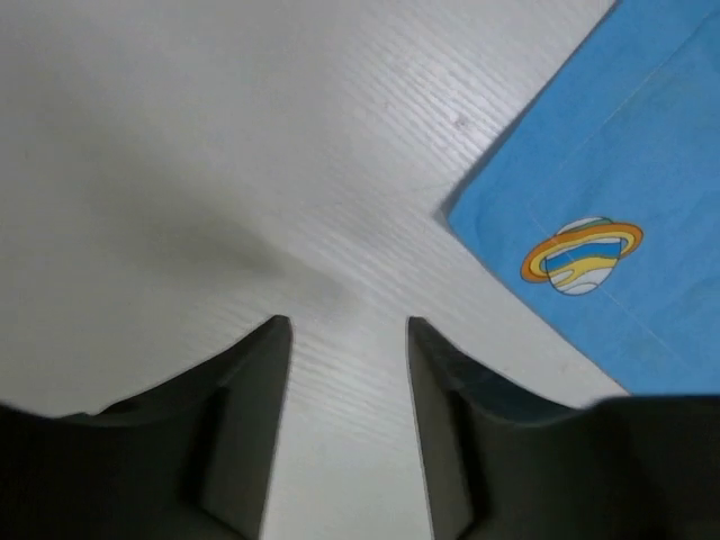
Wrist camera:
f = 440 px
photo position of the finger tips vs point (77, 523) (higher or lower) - higher
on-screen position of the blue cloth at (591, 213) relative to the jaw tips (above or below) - above
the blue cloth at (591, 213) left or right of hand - right
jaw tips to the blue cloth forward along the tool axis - 57 mm
